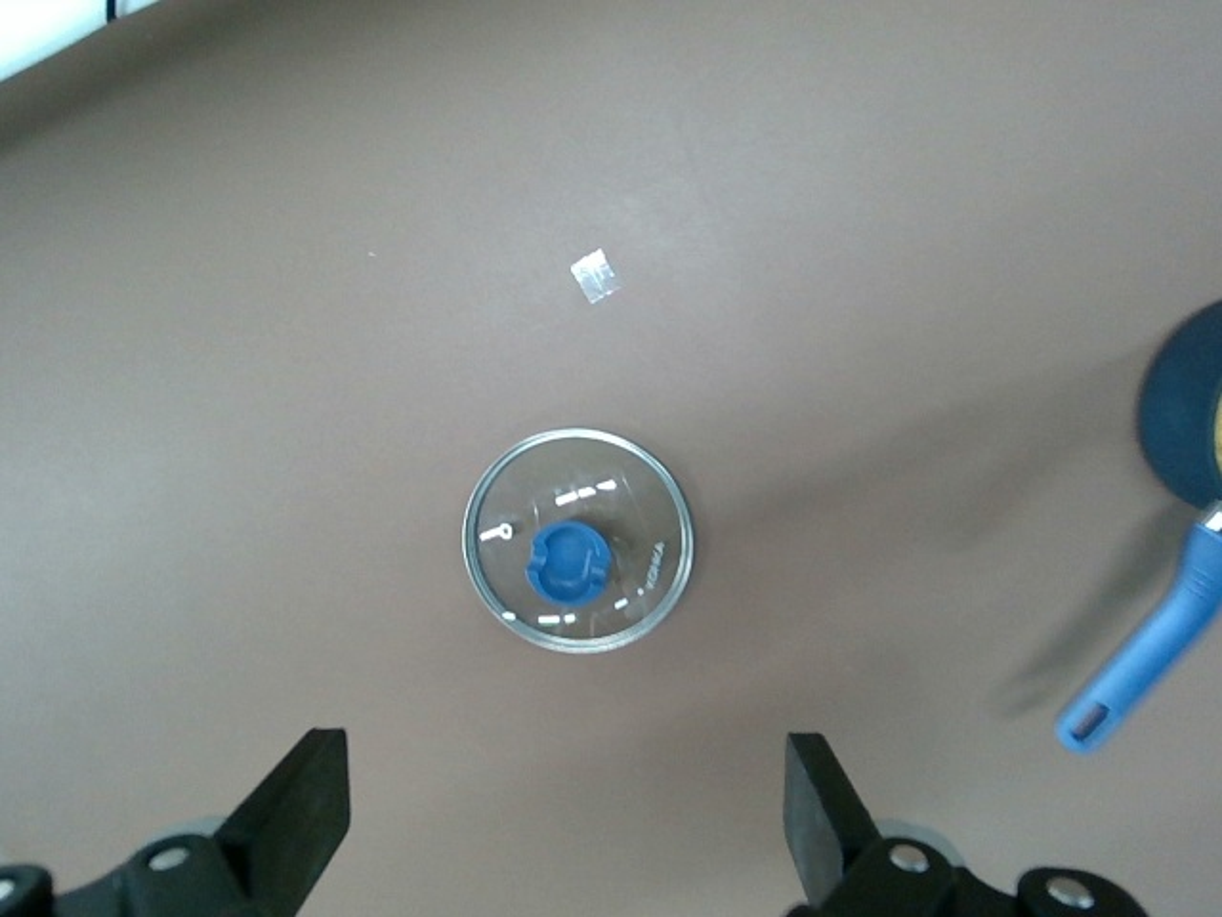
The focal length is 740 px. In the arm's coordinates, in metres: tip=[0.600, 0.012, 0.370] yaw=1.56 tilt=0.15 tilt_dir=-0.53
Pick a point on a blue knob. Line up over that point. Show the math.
Blue knob: pixel (569, 554)
Where the gripper would land: (643, 435)
Offset right in the image ≈ -0.049 m
Offset up in the image ≈ -0.073 m
Image right, in the arm's axes = (cos(yaw), sin(yaw)) = (cos(1.56), sin(1.56)) = (0.011, 1.000)
Image up, in the arm's axes = (-sin(yaw), cos(yaw)) = (-1.000, 0.011)
Move = offset right × image right + offset up × image up = -0.049 × (0.011, 1.000) + (-0.073) × (-1.000, 0.011) = (0.072, -0.050) m
Goal = tip + move = (0.600, 0.012) + (0.072, -0.050) = (0.672, -0.038) m
Distance to move = √(0.072² + (-0.050)²) = 0.088 m
Lined up before the move (within 0.02 m)? 0.088 ≥ 0.02, so no
